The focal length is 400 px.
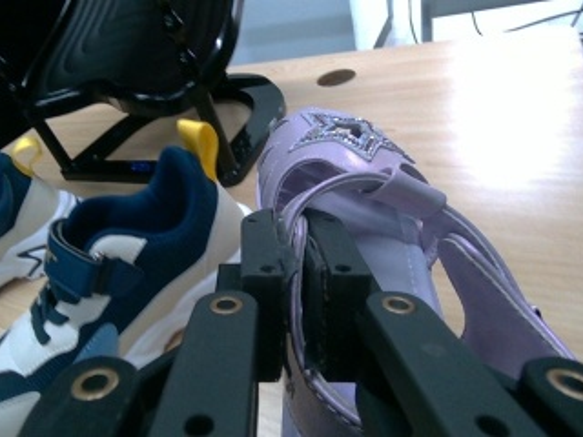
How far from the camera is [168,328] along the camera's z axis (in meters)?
0.240

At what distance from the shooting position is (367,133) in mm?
152

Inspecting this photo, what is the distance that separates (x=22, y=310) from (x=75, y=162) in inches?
9.12

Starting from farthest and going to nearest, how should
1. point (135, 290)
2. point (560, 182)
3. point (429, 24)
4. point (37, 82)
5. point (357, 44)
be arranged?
1. point (357, 44)
2. point (429, 24)
3. point (37, 82)
4. point (560, 182)
5. point (135, 290)

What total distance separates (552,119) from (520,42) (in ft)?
0.553

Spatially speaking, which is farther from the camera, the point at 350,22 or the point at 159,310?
the point at 350,22

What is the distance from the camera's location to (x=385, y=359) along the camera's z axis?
63mm

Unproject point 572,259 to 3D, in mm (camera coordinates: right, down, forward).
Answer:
(160, 24, 242)

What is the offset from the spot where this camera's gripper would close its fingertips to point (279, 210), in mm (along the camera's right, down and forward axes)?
(-2, -9, 21)

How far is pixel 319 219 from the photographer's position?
104 mm

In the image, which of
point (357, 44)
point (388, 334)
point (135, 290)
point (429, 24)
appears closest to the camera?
point (388, 334)

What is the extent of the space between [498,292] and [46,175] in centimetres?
56.1

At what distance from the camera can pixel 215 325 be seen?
6.4 cm

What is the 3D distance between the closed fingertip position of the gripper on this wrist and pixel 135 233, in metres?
0.122

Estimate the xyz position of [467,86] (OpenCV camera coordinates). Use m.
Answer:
(0.177, -0.134, 0.418)

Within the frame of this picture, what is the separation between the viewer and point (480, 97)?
39.7 cm

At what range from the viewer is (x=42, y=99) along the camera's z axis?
0.382m

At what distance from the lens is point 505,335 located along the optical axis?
115 millimetres

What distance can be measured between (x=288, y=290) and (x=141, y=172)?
0.382m

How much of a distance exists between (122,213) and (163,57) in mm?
178

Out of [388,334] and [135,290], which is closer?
[388,334]

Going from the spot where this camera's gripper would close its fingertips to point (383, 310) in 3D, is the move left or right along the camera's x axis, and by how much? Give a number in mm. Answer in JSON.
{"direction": "right", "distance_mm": 18}

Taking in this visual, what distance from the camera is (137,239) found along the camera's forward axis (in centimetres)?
20.5

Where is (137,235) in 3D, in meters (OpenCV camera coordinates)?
(-0.082, 0.009, 0.205)

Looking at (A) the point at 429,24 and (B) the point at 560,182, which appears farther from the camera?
(A) the point at 429,24

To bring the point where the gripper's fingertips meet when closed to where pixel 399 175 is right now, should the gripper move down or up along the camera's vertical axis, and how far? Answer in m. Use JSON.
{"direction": "up", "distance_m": 0.018}

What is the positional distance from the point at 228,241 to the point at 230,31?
19.5cm
